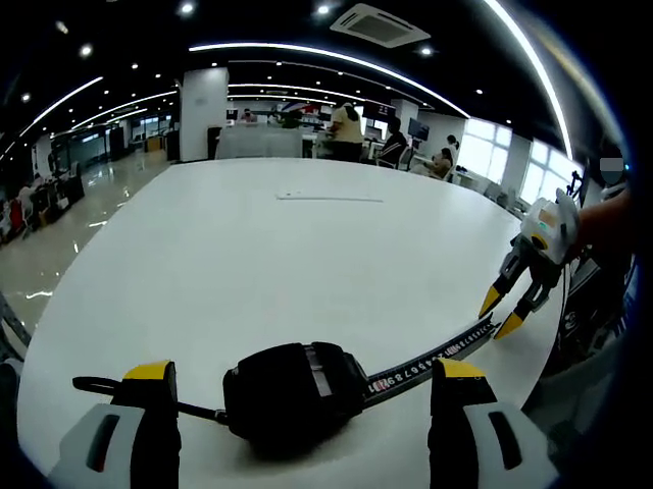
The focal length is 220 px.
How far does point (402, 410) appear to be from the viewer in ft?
0.47

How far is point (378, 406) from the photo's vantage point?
14.6 centimetres

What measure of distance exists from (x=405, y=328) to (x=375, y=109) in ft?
16.67

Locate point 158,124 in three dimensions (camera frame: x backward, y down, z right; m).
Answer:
(-3.835, -3.571, -4.203)

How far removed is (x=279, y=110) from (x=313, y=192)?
6081mm

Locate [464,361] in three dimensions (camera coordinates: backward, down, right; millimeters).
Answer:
(-183, 119, 171)

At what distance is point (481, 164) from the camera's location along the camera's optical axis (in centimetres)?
392.5

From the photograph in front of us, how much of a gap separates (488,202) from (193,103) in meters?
6.06

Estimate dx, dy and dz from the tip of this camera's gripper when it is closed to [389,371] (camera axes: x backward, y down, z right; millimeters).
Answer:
(-53, 45, 64)

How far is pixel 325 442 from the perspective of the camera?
0.12 m

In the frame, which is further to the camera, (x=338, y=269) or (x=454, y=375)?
(x=338, y=269)

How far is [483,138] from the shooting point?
3689 millimetres

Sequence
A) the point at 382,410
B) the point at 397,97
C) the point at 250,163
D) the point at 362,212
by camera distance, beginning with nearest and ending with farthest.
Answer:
the point at 382,410, the point at 362,212, the point at 250,163, the point at 397,97

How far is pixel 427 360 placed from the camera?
177mm

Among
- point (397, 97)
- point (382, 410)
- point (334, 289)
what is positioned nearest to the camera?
point (382, 410)

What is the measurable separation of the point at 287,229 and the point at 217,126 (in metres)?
5.39

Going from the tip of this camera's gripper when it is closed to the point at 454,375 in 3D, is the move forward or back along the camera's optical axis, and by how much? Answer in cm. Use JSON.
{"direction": "back", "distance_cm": 4.0}

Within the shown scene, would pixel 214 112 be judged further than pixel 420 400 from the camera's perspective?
Yes

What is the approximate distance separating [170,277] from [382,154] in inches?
133.32

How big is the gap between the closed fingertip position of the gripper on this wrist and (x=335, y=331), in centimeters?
9.8

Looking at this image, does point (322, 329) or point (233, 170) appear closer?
point (322, 329)

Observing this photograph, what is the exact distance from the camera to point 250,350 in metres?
0.18

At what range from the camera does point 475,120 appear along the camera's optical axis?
3.73 m

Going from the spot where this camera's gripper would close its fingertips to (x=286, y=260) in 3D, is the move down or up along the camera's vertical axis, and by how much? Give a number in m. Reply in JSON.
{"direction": "up", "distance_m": 0.055}

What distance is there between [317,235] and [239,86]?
6.63 meters

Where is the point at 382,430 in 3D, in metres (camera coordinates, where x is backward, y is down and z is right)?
(-0.127, 0.140, 0.054)

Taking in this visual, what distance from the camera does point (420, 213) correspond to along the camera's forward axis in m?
0.56
